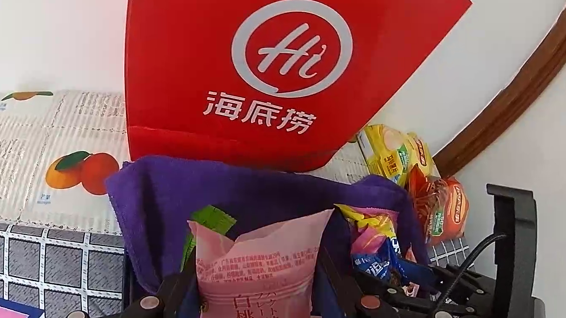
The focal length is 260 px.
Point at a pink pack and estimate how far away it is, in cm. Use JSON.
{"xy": [255, 283], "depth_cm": 9.3}
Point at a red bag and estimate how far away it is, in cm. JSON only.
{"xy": [278, 18], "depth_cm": 13.2}
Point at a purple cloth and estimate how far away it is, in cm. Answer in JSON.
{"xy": [155, 194], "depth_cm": 21.4}
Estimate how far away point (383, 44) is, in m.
0.151
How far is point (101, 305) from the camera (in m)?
0.164
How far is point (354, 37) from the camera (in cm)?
14.5
